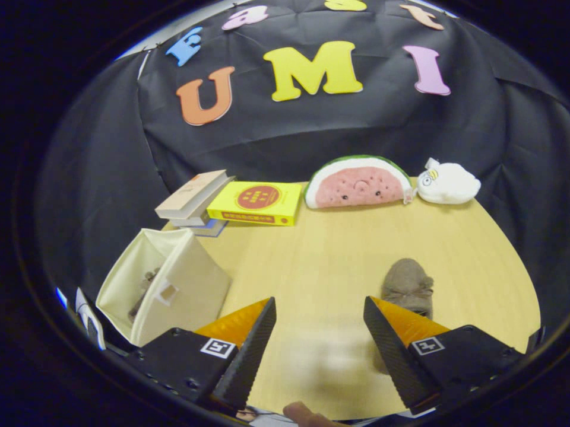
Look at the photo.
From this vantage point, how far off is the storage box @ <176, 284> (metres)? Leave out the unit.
0.235
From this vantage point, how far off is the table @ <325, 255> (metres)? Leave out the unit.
0.397
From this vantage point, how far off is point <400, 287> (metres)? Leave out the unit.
0.226
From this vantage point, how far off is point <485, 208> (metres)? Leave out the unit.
0.614
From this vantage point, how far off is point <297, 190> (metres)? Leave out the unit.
0.595
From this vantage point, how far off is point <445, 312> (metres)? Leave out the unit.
0.194
